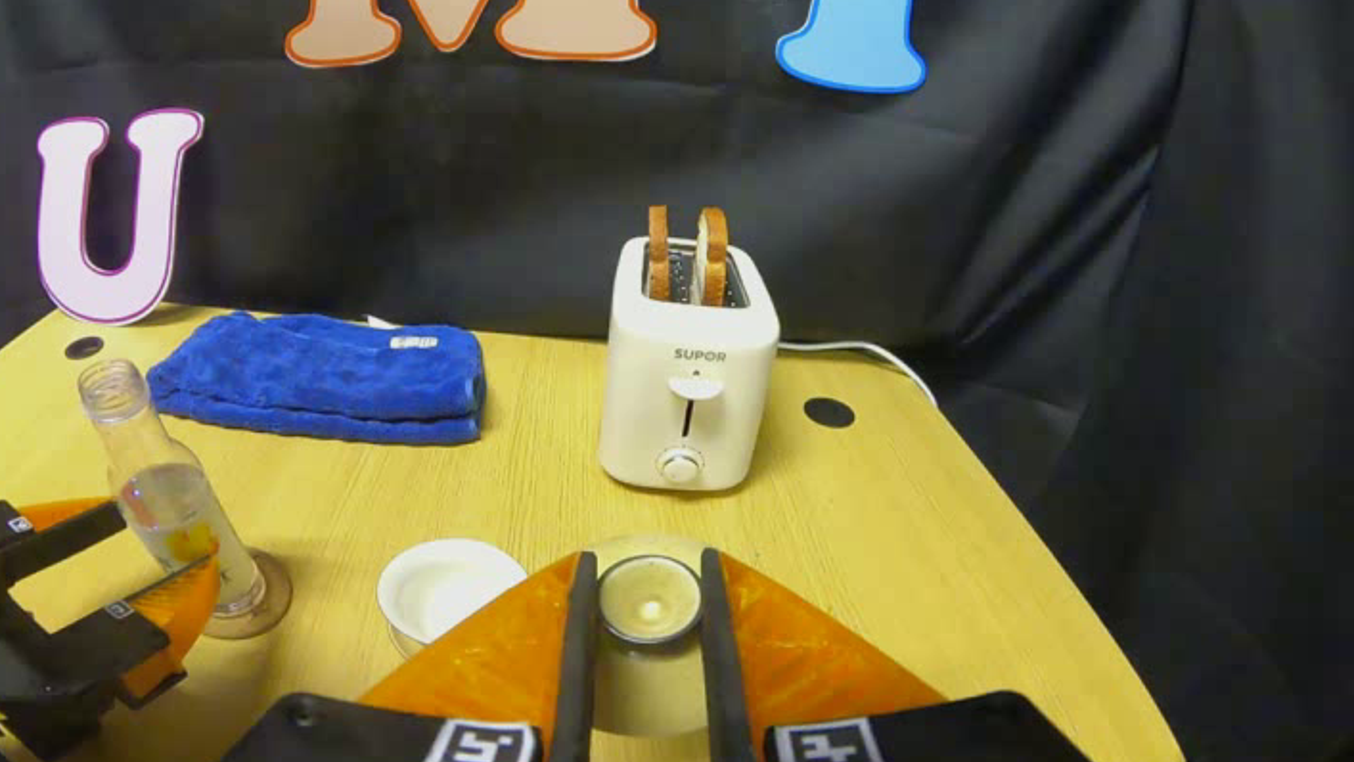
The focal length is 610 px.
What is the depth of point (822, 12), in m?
0.547
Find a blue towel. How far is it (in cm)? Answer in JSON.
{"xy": [295, 374], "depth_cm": 50.9}
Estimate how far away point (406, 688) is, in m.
0.079
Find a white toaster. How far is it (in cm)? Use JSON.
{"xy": [688, 351], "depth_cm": 42.1}
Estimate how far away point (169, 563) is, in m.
0.233
